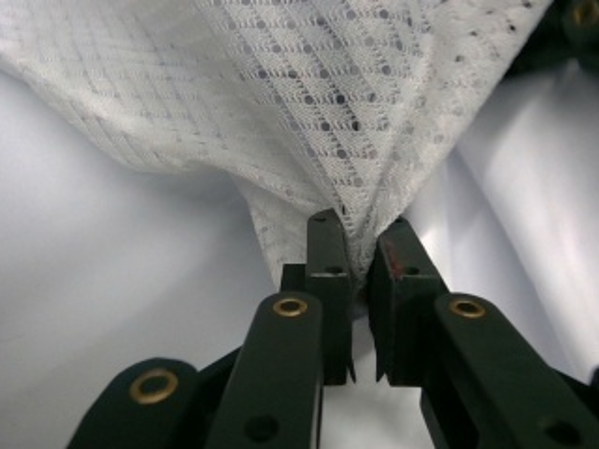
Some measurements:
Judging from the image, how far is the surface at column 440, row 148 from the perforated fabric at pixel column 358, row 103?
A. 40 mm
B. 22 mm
B
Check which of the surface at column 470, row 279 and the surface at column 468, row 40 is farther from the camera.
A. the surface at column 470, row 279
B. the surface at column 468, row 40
A
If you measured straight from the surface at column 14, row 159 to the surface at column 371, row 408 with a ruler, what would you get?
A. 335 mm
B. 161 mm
B
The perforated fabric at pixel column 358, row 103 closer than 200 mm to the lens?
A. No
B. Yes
B
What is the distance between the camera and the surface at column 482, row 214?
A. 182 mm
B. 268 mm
A
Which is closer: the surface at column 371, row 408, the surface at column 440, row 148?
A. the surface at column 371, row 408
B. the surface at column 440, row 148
B
